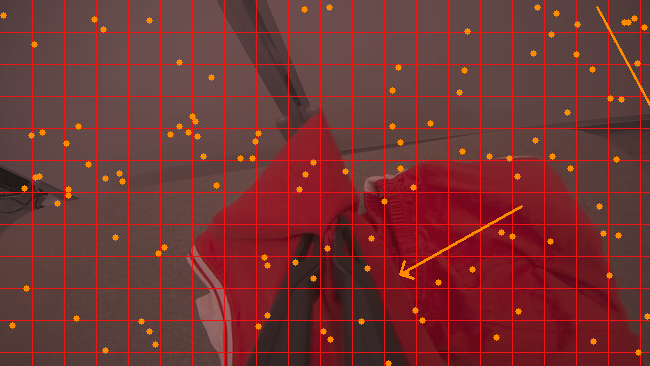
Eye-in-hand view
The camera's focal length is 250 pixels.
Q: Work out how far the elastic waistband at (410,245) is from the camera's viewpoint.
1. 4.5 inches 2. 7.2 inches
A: 2.
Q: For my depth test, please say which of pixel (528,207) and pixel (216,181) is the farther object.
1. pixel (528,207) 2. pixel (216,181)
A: 2.
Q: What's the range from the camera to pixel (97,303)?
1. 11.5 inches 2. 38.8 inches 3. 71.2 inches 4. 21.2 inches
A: 1.
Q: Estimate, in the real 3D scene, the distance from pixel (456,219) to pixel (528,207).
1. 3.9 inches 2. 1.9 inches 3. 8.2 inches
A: 2.
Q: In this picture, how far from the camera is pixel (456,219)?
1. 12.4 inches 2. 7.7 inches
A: 2.
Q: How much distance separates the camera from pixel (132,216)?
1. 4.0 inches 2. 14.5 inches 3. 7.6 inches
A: 2.
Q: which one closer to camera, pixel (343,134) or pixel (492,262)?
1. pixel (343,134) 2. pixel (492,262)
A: 2.
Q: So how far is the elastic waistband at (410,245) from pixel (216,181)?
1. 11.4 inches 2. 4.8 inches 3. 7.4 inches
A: 1.
